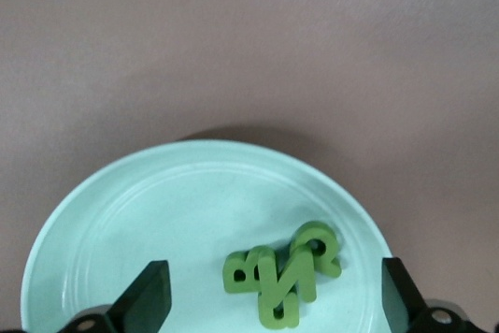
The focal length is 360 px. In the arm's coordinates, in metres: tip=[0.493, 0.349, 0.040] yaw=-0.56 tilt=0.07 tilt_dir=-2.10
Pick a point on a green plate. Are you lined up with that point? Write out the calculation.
Green plate: at (188, 203)
Where the gripper would land: (281, 223)
Gap right in the image: about -0.052 m
Gap up in the image: about 0.013 m
Image right, in the arm's axes = (cos(yaw), sin(yaw)) = (cos(-0.56), sin(-0.56)) = (0.847, -0.531)
Image up, in the arm's axes = (-sin(yaw), cos(yaw)) = (0.531, 0.847)
Move = gap right * image right + gap up * image up = -0.052 * (0.847, -0.531) + 0.013 * (0.531, 0.847) = (-0.037, 0.039) m
Goal = tip + move = (0.493, 0.349) + (-0.037, 0.039) = (0.456, 0.388) m
Length of the move = sqrt((-0.037)^2 + 0.039^2) = 0.054 m
Lined up (within 0.02 m)? 0.054 >= 0.02, so no
